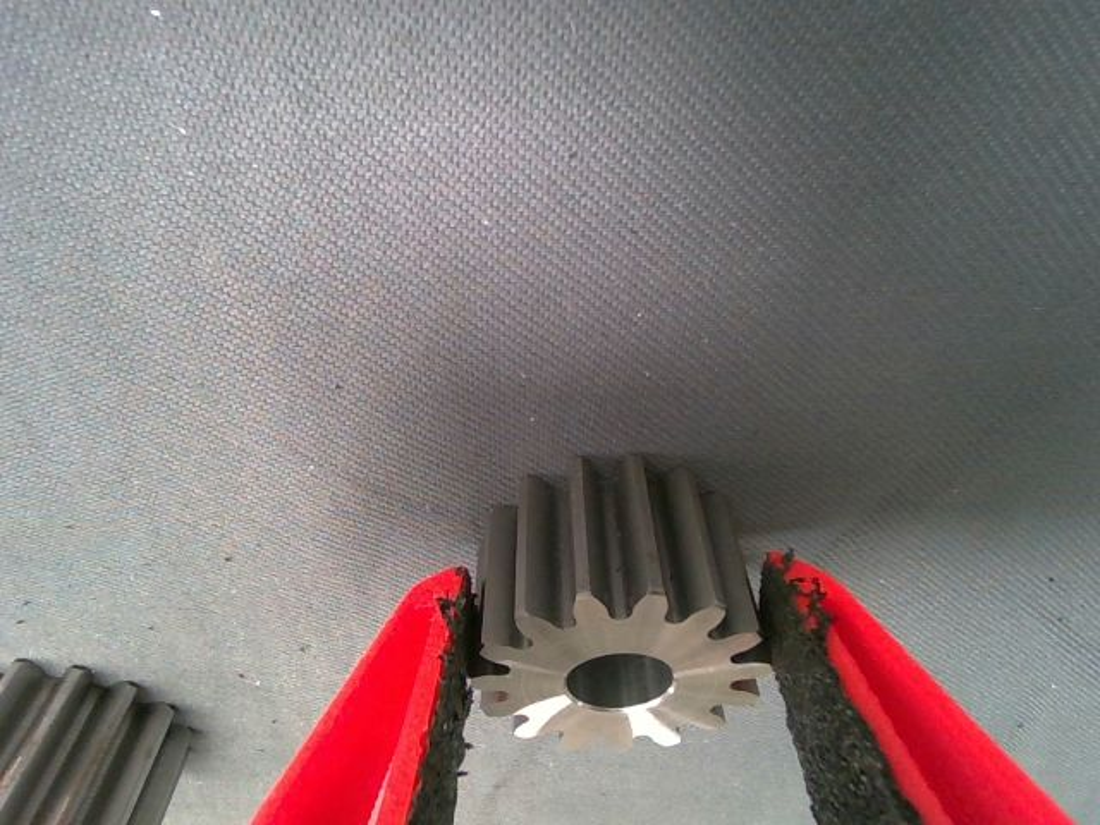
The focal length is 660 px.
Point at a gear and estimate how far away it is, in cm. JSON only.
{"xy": [621, 631], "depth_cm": 8.0}
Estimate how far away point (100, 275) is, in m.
0.077
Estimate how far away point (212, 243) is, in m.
0.075
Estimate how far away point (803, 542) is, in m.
0.111
